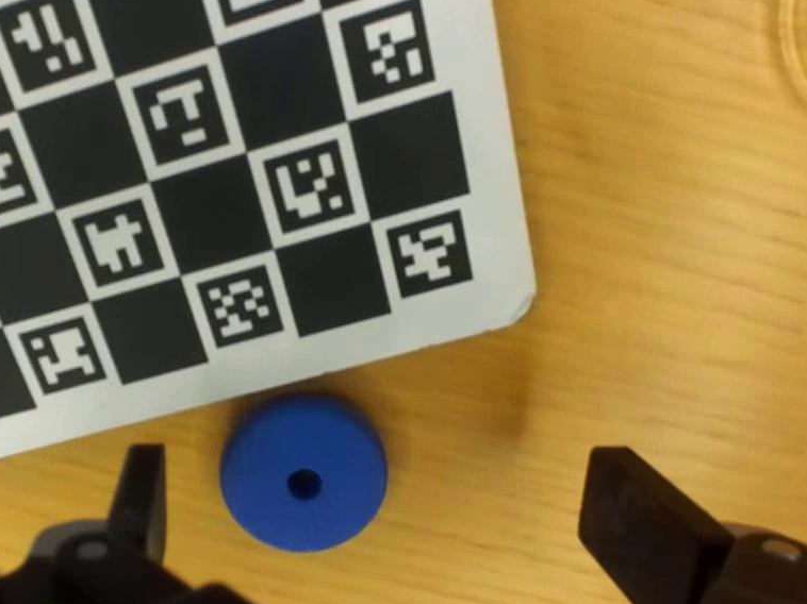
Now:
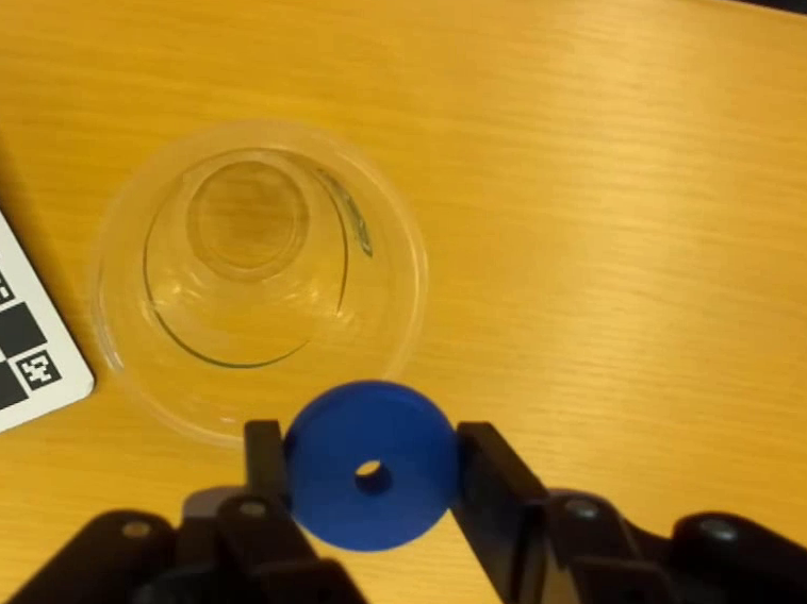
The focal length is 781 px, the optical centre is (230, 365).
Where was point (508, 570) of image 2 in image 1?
on the gripper
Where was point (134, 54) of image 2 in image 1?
out of view
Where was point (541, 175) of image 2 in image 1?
out of view
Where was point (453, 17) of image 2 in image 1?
out of view
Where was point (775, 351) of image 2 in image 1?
out of view
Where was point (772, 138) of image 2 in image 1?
out of view
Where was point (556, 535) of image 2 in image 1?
on the gripper
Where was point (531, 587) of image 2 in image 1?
on the gripper
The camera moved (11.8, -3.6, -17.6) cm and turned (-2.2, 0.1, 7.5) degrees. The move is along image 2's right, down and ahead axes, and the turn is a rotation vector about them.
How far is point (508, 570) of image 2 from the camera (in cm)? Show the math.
Match in image 1: it moves with the camera, so can't triangulate
Estimated depth: about 13.8 cm
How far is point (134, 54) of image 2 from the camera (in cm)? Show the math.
Match in image 1: out of view, so can't triangulate
Estimated depth: about 29.5 cm
